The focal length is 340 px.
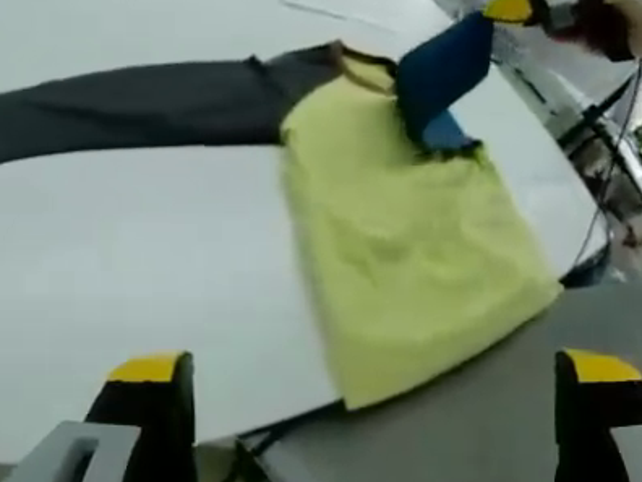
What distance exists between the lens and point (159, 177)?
9.81 inches

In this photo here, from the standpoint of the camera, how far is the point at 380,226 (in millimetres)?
295

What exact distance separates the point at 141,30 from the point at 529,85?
5.143 m

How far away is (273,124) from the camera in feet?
1.056

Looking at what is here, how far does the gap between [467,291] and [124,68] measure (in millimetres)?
419

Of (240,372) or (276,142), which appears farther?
(276,142)

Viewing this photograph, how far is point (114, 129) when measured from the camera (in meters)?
0.246

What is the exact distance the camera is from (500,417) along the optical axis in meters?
0.259

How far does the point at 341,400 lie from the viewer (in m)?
0.226

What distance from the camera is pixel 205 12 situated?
0.386 m

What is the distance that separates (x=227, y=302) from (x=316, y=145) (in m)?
0.178

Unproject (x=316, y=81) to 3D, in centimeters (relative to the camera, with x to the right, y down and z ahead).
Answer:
(-0.9, -19.3, 39.1)

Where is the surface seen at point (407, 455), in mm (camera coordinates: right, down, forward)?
(57, 161, 215)

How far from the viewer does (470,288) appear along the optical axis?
324 millimetres

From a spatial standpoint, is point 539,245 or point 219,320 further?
point 539,245

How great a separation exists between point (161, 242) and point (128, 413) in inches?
6.87

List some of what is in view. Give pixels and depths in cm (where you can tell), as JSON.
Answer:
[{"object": "dark grey sleeve", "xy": [133, 103], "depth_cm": 26.5}, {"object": "blue sleeve", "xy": [445, 70], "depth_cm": 30.9}, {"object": "white table", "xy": [85, 268], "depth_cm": 19.2}, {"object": "grey chair", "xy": [490, 479]}]

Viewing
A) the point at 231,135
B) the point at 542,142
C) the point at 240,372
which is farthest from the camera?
the point at 542,142
